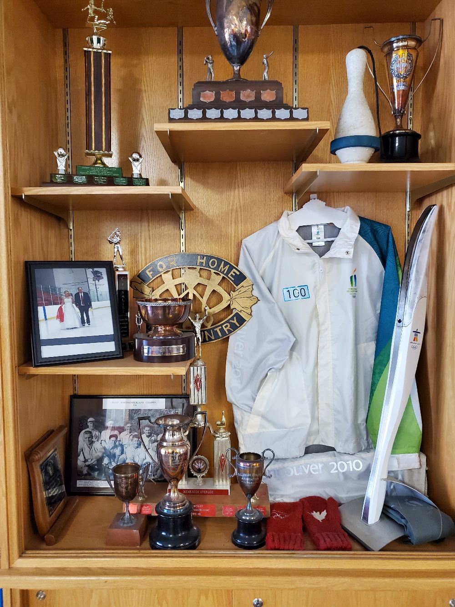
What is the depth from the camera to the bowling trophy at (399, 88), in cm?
122.8
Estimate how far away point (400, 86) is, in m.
1.16
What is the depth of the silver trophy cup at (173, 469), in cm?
121.0
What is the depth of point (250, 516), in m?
1.16
